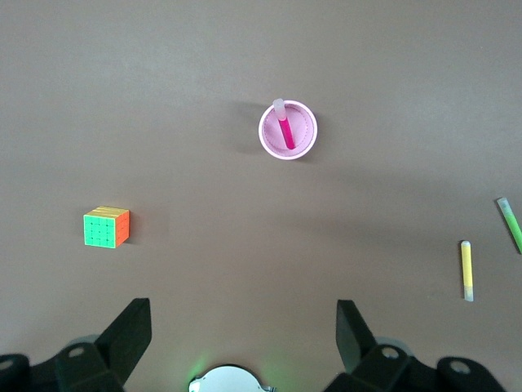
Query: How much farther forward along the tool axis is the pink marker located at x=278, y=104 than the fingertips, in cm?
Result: 31.6 centimetres
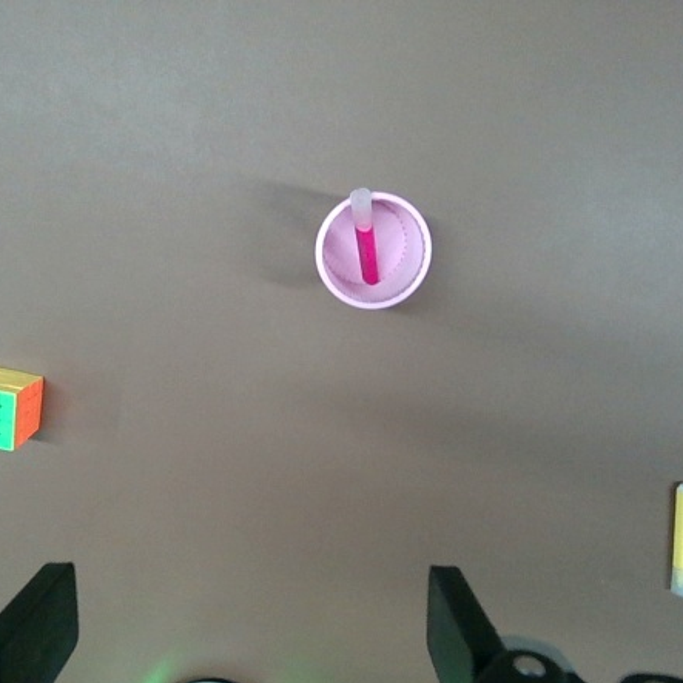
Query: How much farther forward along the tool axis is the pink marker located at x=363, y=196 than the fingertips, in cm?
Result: 29.3 centimetres
